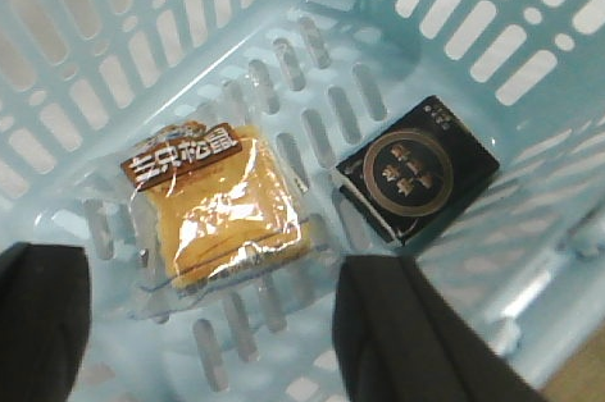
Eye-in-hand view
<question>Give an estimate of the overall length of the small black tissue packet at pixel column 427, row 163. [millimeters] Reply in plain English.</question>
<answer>Physically, the small black tissue packet at pixel column 427, row 163 is about 74mm in length.</answer>
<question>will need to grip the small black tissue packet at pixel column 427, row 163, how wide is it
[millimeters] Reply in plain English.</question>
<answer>Edge to edge, the small black tissue packet at pixel column 427, row 163 spans 52mm.</answer>
